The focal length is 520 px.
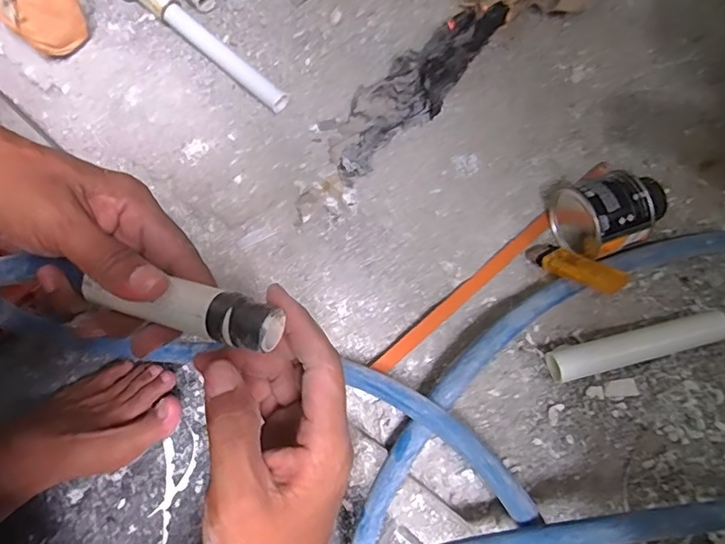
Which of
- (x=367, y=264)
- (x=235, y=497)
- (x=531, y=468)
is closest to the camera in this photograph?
(x=235, y=497)

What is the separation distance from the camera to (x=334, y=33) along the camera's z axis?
1.728ft

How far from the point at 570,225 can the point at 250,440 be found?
1.159ft

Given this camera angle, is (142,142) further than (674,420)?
Yes

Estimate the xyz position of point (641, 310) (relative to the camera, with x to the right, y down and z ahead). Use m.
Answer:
(0.243, 0.033, 0.458)

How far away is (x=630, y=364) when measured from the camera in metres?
0.430

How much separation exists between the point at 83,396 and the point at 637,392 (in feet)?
1.659

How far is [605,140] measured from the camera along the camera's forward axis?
1.683 feet

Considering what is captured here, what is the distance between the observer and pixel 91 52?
48.9 cm

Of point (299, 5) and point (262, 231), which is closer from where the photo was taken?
point (262, 231)

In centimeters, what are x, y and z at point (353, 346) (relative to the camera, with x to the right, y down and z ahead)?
(-0.7, 6.3, 44.3)

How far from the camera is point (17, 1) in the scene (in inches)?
16.83

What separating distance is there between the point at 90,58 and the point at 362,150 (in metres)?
0.270

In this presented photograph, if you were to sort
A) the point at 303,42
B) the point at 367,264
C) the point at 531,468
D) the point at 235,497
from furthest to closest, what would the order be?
the point at 303,42, the point at 367,264, the point at 531,468, the point at 235,497

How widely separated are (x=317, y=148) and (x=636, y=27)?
37.2 centimetres

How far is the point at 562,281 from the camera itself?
1.425ft

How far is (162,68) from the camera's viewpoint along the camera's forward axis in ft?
1.611

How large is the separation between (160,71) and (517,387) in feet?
1.406

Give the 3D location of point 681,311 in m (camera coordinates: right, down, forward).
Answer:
(0.277, 0.034, 0.456)

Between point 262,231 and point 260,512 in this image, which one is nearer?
point 260,512

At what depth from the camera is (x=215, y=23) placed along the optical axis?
0.528m

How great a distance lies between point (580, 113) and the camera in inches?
20.50

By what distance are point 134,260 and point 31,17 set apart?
312 mm
